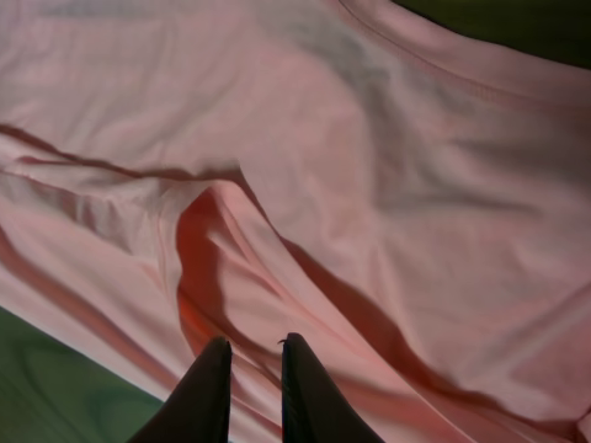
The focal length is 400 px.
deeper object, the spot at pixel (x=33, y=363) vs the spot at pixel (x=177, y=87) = The spot at pixel (x=33, y=363).
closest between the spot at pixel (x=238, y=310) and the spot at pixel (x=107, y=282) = The spot at pixel (x=238, y=310).
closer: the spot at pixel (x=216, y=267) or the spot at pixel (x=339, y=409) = The spot at pixel (x=339, y=409).
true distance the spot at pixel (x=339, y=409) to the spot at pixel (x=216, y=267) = 182mm.
